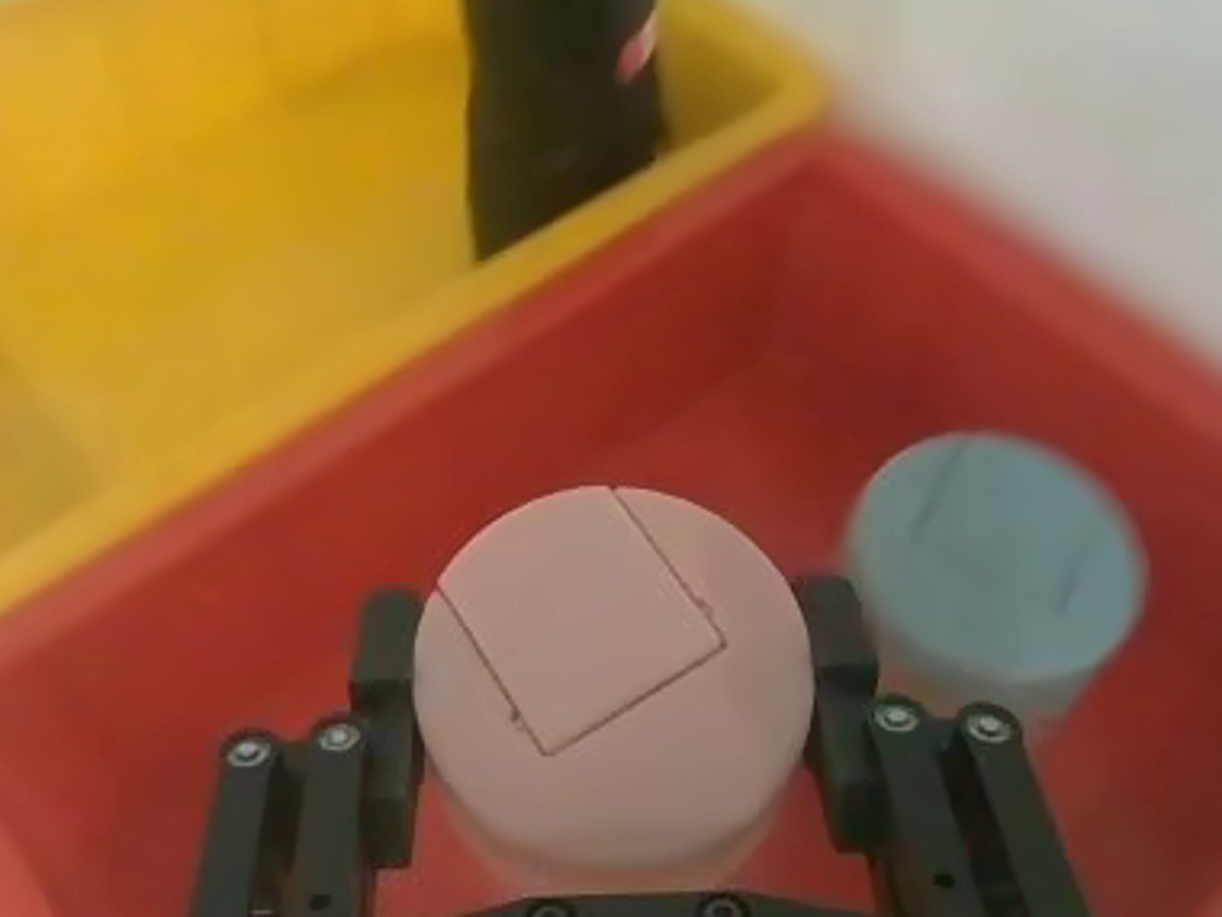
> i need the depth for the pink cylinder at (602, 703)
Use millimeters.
Its depth is about 154 mm.
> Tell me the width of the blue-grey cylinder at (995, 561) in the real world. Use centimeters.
Close to 4.7 cm.
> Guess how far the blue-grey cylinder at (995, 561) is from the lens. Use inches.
It's roughly 8.4 in from the lens.
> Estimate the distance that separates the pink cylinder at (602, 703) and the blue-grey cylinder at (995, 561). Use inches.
Approximately 3.6 in.
